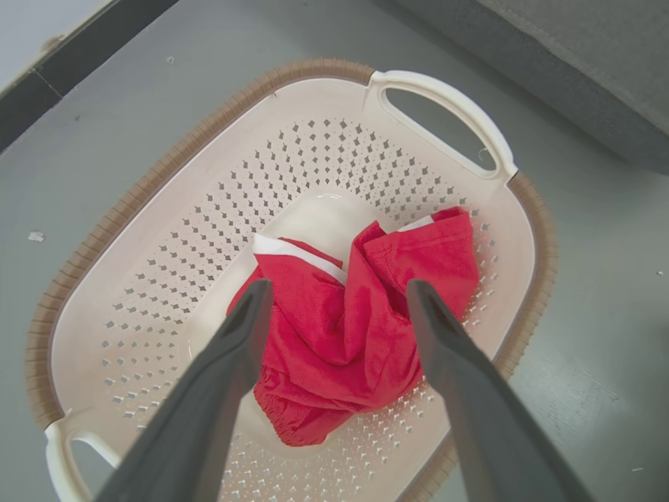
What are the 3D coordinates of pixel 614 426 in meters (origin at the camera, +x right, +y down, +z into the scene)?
(0.278, 0.175, 0.321)

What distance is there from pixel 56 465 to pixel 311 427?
168mm

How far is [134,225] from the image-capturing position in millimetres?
208

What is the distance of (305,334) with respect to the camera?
11.08 inches

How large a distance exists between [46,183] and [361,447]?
1.338ft

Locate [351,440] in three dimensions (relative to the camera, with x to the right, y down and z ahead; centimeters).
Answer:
(1.3, 14.9, 26.8)

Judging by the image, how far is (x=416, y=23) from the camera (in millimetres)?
435

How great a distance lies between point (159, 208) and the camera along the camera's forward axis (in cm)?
21.6

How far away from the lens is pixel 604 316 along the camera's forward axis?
1.151 feet

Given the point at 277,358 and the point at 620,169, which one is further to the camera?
the point at 620,169

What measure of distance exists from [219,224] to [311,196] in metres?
0.10

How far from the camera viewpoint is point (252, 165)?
0.26 m

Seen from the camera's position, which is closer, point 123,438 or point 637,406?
point 123,438

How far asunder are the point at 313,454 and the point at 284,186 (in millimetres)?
234

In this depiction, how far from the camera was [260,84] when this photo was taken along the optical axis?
214mm

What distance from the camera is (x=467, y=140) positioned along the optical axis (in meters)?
0.38

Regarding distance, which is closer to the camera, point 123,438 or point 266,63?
point 123,438

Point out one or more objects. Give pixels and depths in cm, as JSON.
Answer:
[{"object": "clothing", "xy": [334, 335], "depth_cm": 28.0}, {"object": "basket", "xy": [180, 149], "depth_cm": 20.6}]
